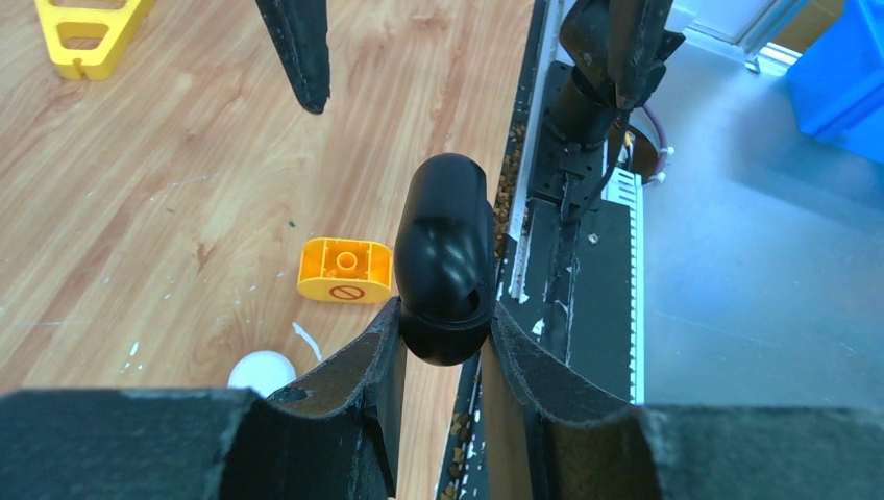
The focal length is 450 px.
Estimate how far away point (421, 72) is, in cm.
46.7
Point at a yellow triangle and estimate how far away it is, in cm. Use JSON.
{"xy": [69, 23], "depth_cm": 37.8}
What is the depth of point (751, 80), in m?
0.608
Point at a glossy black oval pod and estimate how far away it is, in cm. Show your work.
Location: (443, 250)
Edge pixels: (394, 259), (492, 259)
Apparent size = 492 - 394 = 98 px
Real size ≈ 2.5 cm
Distance from the camera = focal length × real size / apparent size = 450 × 2.5 / 98 = 11.5 cm
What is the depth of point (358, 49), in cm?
46.3
